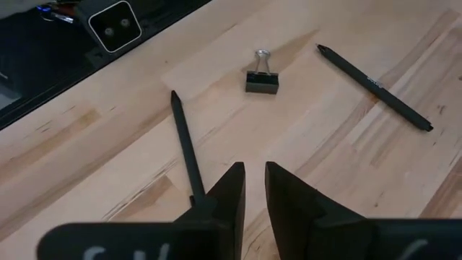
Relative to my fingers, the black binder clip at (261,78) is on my right.
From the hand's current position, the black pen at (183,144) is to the left.
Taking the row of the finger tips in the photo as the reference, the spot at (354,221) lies below it.
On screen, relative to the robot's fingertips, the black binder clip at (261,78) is higher.
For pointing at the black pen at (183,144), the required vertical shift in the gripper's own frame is down.
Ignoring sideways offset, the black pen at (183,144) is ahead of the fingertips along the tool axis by 0.098m.
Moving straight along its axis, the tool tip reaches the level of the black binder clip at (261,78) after 0.143m.
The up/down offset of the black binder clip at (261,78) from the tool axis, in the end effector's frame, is 0.021m up.
